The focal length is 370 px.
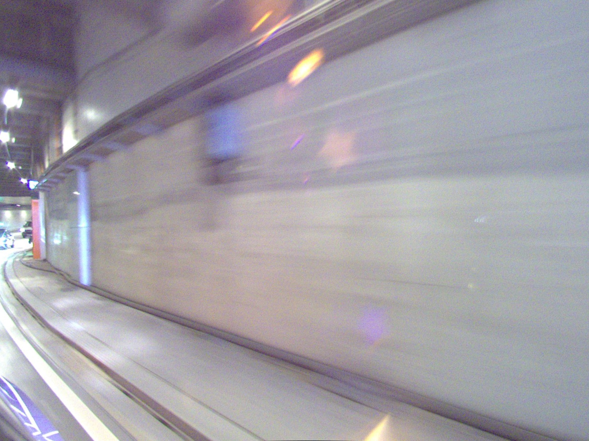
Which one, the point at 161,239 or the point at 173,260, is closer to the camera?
the point at 173,260

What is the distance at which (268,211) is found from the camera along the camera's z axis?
13.1 feet

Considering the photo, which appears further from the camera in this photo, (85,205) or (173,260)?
(85,205)

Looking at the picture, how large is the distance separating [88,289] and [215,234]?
5505 mm

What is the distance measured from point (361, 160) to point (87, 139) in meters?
8.23

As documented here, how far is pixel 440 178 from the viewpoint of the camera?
2.64 meters

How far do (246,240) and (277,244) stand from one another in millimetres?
536

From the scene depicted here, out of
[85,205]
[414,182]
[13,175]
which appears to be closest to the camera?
[414,182]

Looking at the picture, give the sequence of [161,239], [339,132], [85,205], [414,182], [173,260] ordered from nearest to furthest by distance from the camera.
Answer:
[414,182], [339,132], [173,260], [161,239], [85,205]

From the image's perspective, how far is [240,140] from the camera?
4317mm

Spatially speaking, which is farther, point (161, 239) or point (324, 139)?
point (161, 239)

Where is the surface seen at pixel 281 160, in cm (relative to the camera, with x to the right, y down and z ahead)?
(-13, -61, 384)

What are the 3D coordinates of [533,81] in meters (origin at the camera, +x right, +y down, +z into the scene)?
(1.49, -0.84, 2.22)

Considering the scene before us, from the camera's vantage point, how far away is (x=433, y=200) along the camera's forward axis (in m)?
2.68

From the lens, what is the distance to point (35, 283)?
10048mm

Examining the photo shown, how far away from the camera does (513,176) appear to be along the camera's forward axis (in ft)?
7.58

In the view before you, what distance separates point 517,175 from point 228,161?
124 inches

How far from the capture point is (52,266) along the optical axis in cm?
1407

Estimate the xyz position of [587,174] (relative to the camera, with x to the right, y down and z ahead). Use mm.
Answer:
(1693, -258, 2042)

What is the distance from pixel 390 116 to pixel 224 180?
2.27 m

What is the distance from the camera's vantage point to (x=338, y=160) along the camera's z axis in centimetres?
329

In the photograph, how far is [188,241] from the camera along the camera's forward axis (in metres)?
5.21

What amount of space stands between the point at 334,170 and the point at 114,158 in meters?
5.83
